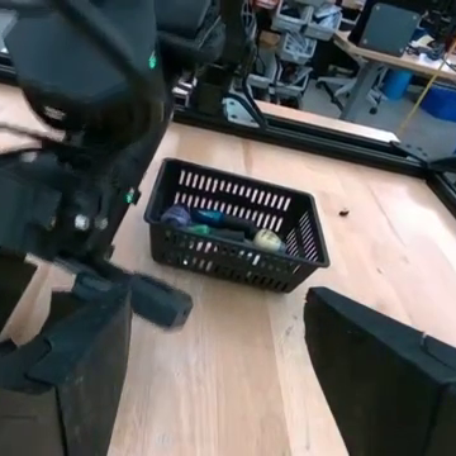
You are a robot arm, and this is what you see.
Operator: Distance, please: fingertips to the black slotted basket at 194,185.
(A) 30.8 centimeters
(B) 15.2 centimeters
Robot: (A) 30.8 centimeters
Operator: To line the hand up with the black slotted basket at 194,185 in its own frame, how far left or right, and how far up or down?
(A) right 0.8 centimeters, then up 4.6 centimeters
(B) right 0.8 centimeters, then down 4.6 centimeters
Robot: (B) right 0.8 centimeters, then down 4.6 centimeters
